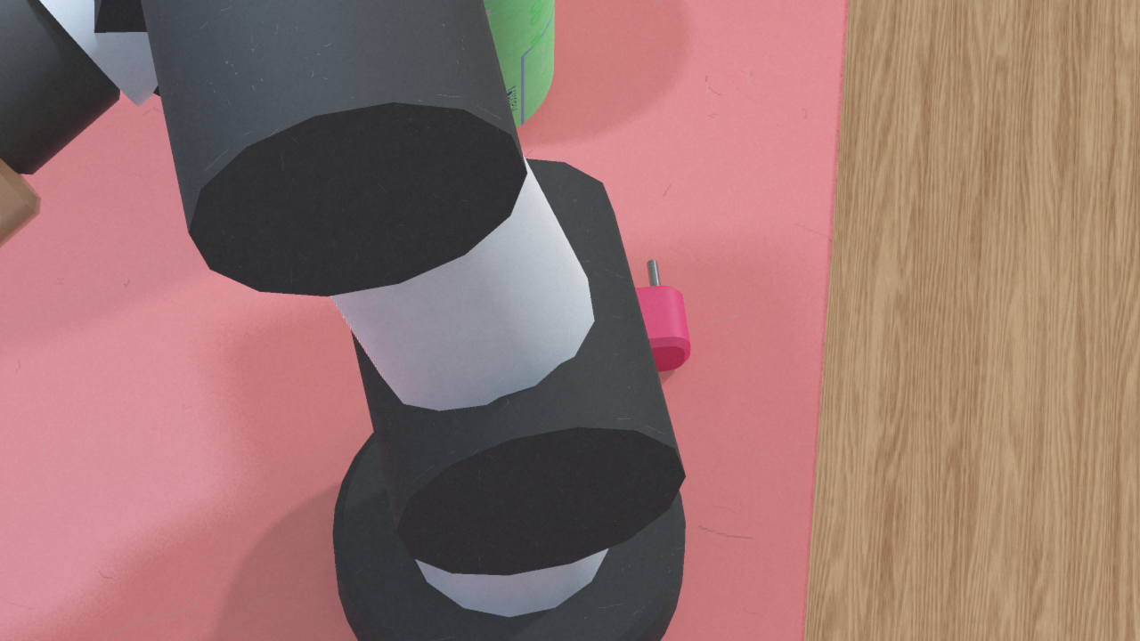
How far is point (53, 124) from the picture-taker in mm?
1253

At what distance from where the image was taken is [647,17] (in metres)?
1.629

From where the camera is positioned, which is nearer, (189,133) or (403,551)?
(189,133)

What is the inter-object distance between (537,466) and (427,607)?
15.1cm

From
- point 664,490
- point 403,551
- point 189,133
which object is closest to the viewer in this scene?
point 189,133

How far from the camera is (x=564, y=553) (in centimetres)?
137.5

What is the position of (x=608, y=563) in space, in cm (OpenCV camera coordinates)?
(1.4, 9.1, 145.9)

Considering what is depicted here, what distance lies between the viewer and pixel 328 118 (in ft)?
3.640

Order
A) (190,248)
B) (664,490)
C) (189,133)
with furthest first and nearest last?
(190,248) > (664,490) > (189,133)

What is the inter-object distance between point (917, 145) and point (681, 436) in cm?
116.5

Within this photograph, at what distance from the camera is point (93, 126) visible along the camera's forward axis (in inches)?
62.91

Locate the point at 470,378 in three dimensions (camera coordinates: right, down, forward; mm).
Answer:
(-33, 19, 1287)

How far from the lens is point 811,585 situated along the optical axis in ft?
8.176

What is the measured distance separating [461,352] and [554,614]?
0.670 feet

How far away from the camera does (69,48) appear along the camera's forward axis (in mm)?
1242

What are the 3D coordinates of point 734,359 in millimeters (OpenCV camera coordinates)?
(65, 15, 1545)

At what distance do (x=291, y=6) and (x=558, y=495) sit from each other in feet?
0.886

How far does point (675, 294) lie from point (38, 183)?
0.266 metres

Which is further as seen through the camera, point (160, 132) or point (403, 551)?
point (160, 132)

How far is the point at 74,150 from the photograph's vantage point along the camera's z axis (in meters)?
1.592

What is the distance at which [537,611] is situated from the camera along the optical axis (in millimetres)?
1448

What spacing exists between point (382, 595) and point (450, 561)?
9.6 centimetres
